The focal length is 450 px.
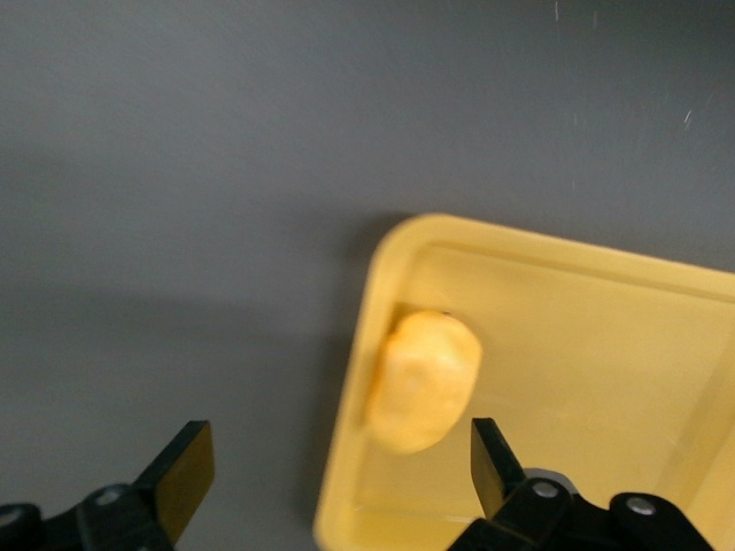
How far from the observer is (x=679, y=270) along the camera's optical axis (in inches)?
10.39

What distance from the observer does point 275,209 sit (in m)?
0.262

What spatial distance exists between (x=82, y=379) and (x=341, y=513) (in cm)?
20.0

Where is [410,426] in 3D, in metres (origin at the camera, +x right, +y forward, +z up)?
(0.024, 0.272, -0.089)

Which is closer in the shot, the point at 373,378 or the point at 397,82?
the point at 397,82

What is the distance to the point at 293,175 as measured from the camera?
0.257 metres

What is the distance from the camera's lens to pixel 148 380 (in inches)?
11.56

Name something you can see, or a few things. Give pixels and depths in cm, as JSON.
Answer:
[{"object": "yellow-orange tray", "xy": [573, 332], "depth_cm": 29.3}, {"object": "yellowish-tan potato", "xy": [423, 382], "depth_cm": 26.3}]

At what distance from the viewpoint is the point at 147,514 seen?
3.72 inches

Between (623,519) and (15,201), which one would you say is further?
(15,201)

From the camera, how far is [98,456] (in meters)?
0.311

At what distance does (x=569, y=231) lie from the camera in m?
0.278

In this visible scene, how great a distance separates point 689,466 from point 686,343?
0.346ft

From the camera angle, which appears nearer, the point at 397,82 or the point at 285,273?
the point at 397,82

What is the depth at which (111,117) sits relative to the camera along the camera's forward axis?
24.0 centimetres

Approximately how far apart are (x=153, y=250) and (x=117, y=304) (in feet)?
0.143

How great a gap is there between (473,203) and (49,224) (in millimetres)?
249

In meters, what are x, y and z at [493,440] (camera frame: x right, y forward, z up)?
(0.036, 0.132, -0.048)
